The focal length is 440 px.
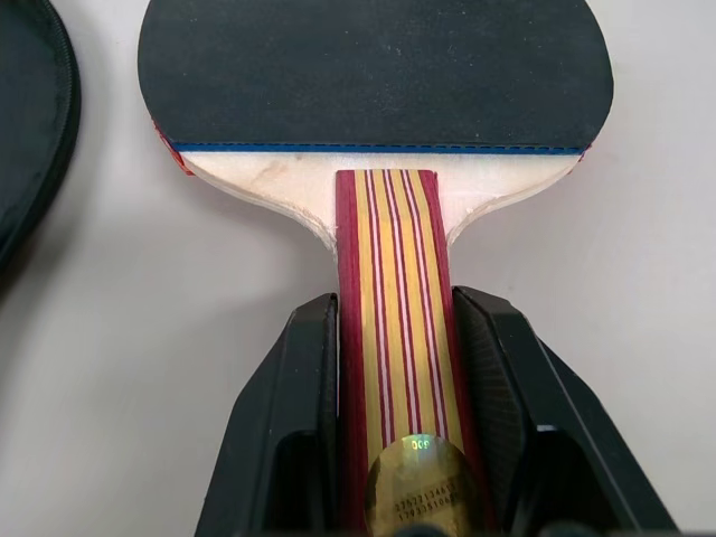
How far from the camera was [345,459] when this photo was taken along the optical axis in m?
0.07

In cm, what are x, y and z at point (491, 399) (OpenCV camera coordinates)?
(2.2, 2.0, 6.8)

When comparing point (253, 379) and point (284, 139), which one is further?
point (284, 139)

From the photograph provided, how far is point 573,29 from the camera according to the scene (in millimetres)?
131

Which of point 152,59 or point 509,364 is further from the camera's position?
point 152,59

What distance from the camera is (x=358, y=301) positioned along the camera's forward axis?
86mm

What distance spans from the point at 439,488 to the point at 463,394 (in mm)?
17

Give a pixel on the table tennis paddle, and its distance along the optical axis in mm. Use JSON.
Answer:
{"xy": [375, 101], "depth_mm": 117}

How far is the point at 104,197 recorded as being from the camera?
0.471ft

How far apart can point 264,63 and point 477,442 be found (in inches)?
4.14

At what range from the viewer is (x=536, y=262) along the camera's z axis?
5.47 inches

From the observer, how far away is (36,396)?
0.385 feet

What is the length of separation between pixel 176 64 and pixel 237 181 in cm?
3.9

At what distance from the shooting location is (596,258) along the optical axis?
0.459ft

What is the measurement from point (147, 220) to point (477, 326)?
11.1 centimetres

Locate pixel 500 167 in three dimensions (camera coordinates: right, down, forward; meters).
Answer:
(0.039, -0.026, 0.114)

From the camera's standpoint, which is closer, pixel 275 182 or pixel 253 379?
pixel 253 379

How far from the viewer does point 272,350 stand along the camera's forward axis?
7.1 cm
